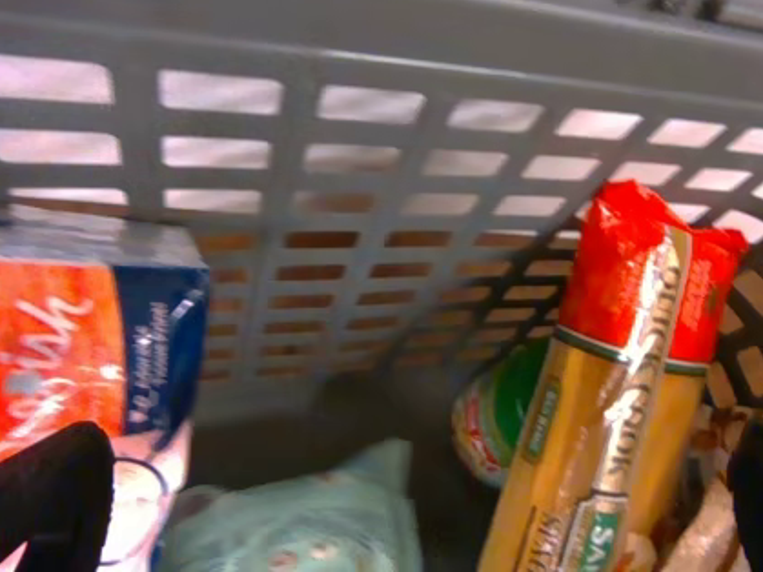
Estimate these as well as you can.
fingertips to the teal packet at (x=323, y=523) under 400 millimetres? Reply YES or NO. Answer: YES.
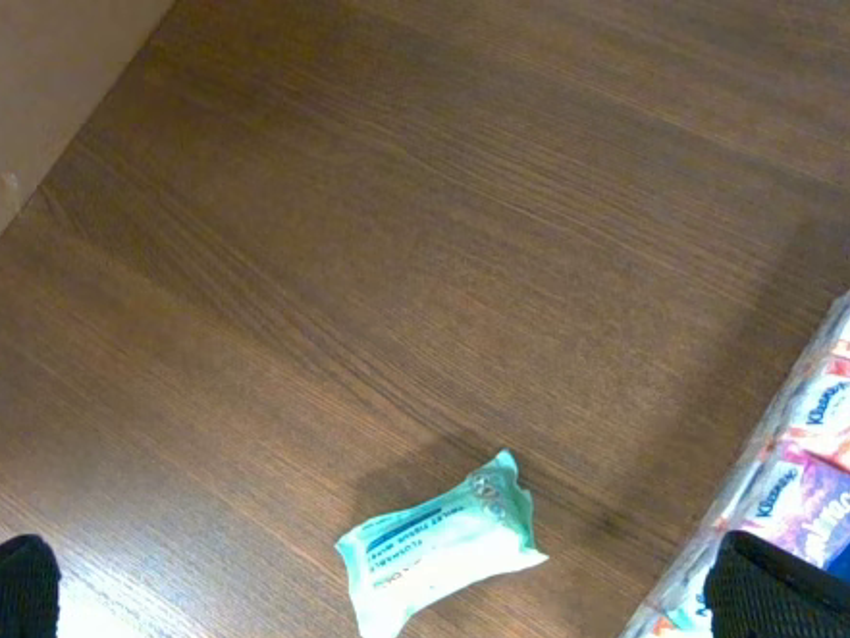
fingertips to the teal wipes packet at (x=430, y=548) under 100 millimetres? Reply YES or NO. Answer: NO.
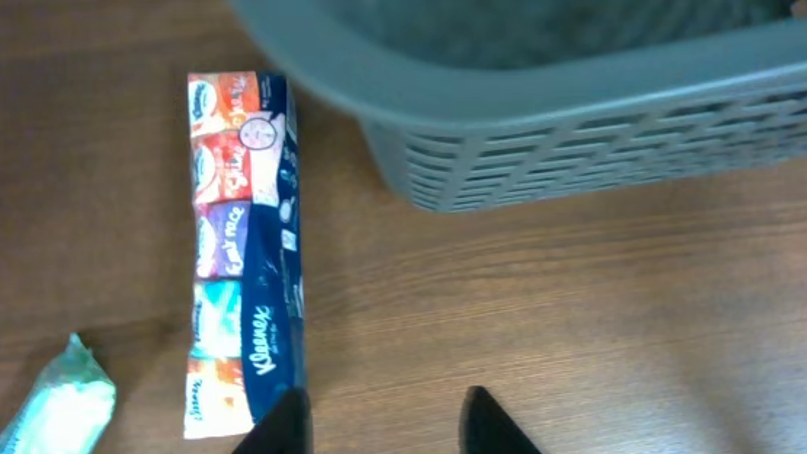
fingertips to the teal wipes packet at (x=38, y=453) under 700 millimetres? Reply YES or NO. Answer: YES.
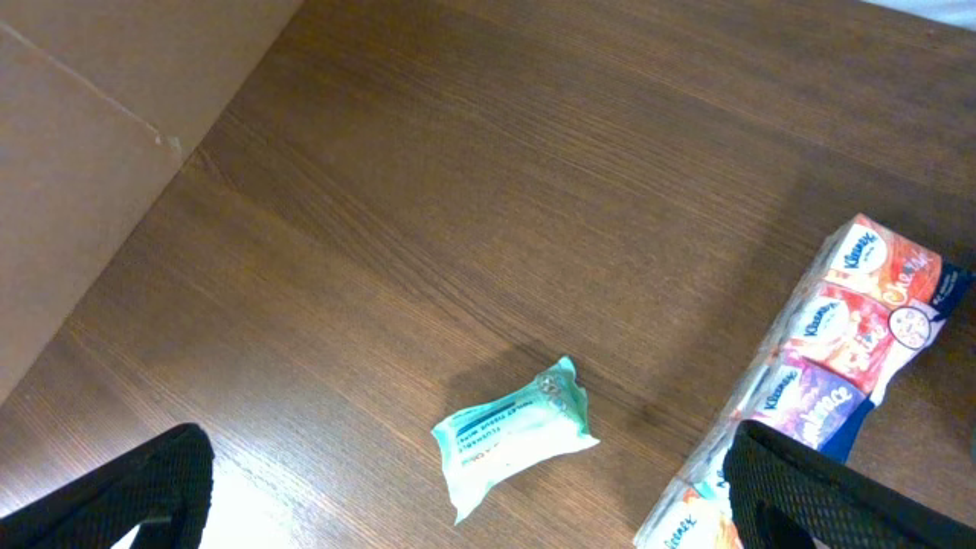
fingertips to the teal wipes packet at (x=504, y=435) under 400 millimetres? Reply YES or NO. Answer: YES.
